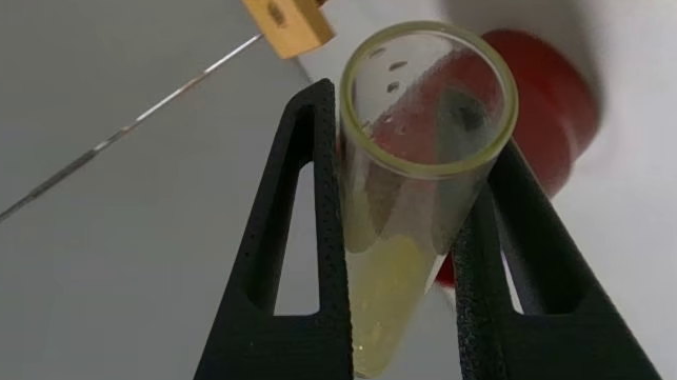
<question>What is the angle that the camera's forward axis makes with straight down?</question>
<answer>71 deg</answer>
